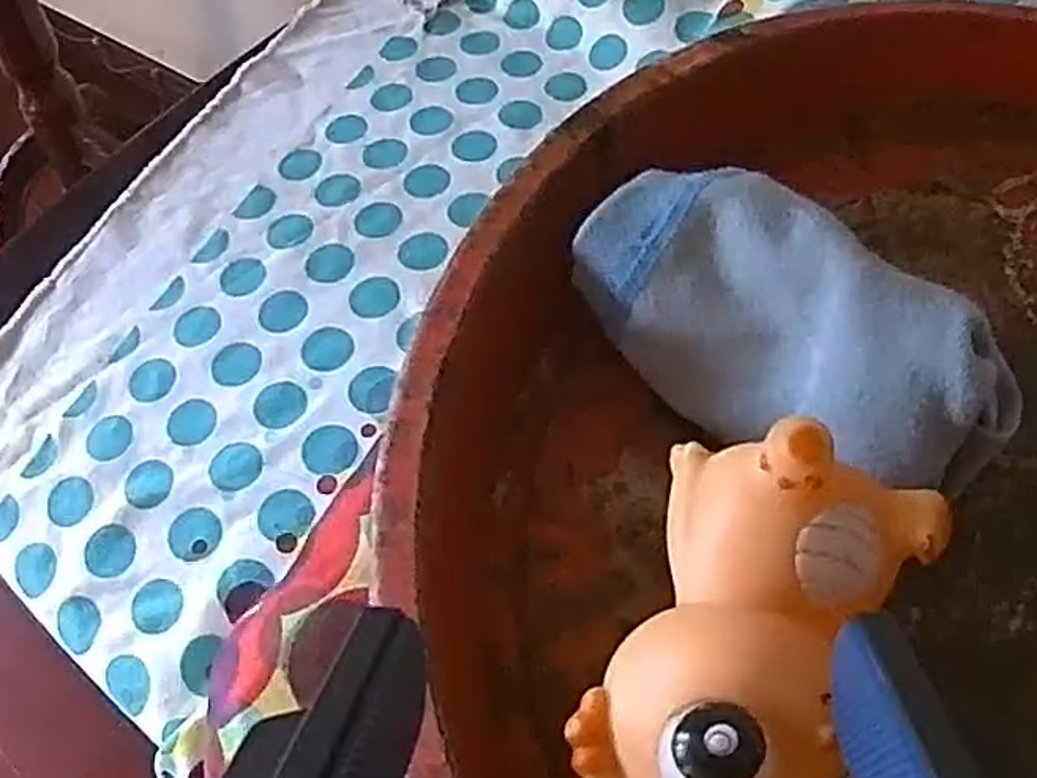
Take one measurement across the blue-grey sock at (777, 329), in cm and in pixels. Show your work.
Real span ≈ 10.1 cm
Edges: (593, 214), (987, 461)
Span in the image = √((987 - 593)² + (461 - 214)²) = 465 px
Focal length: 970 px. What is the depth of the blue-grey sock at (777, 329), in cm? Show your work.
Depth = focal length × real span / span in the image = 970 × 10.1 / 465 = 21.1 cm
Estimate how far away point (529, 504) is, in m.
0.211
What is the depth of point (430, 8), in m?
0.569
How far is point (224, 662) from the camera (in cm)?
19.8
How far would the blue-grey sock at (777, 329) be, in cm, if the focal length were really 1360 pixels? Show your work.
Depth = focal length × real span / span in the image = 1360 × 10.1 / 465 = 29.5 cm
